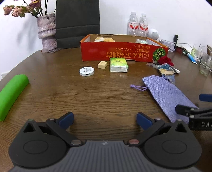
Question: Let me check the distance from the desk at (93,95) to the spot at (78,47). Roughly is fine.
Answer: Straight line: 42 cm.

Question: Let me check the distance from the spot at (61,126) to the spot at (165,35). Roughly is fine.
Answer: Straight line: 80 cm.

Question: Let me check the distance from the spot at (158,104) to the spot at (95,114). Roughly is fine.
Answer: Straight line: 12 cm.

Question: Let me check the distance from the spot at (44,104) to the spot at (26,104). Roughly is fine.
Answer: Straight line: 6 cm.

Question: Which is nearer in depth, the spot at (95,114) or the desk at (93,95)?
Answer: The spot at (95,114).

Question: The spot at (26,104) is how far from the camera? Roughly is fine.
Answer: Roughly 17 cm.

